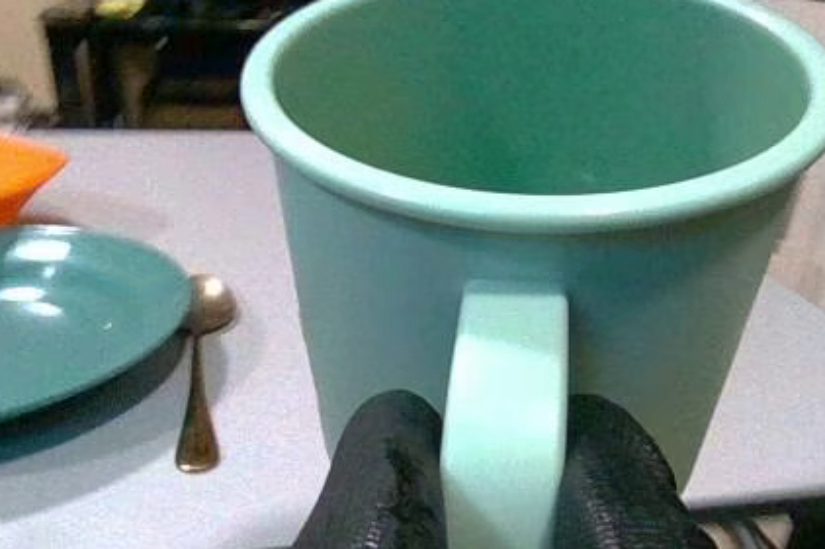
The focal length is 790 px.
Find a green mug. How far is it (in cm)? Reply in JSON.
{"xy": [538, 161], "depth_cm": 14.9}
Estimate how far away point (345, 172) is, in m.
0.092
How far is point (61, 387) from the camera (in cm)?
37.5
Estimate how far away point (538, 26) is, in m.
0.142
